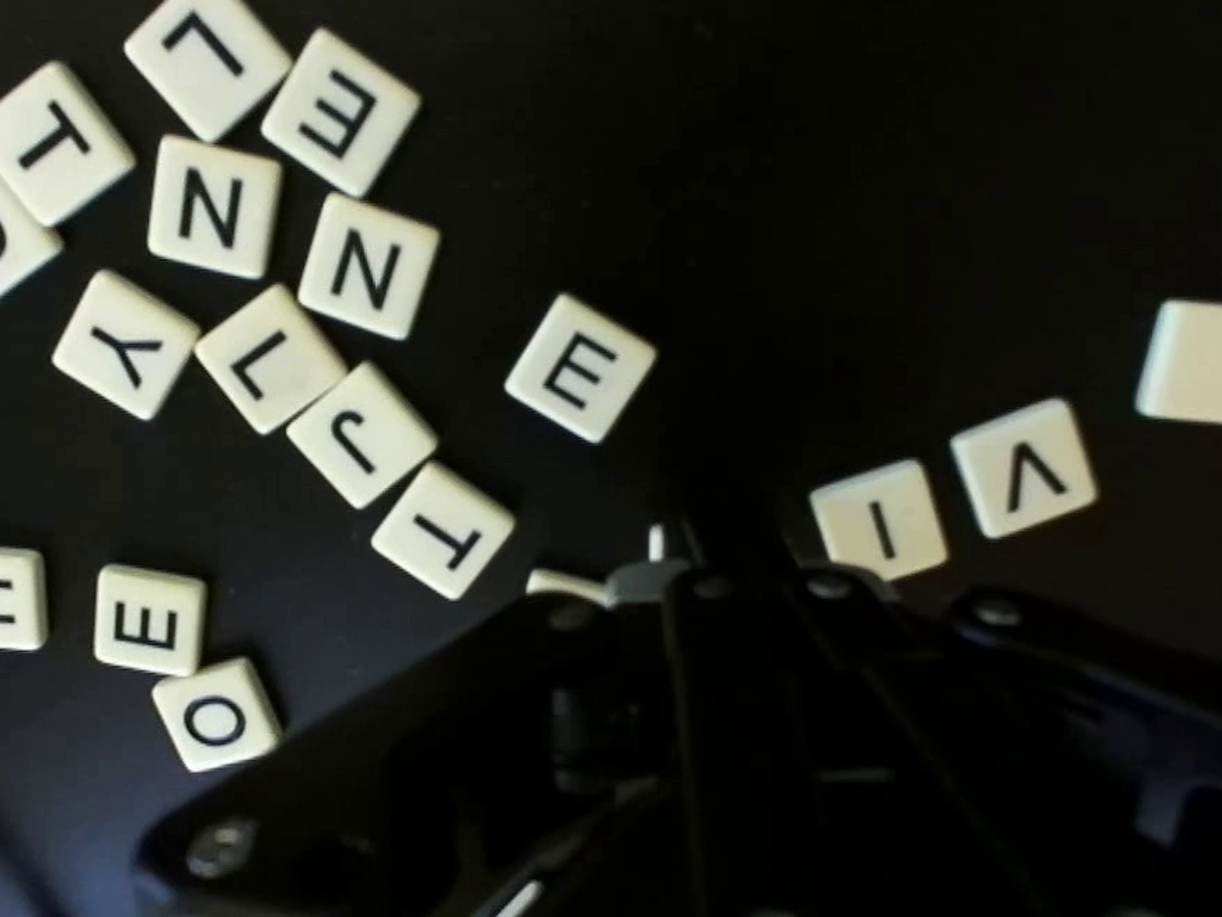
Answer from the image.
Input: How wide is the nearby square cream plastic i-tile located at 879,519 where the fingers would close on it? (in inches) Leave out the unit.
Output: 0.8
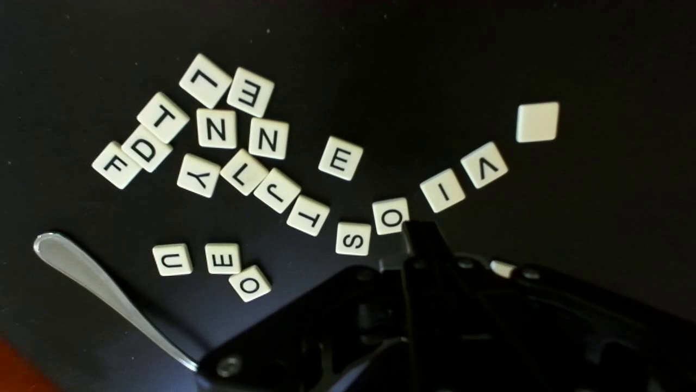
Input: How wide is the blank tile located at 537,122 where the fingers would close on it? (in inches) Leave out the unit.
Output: 0.8
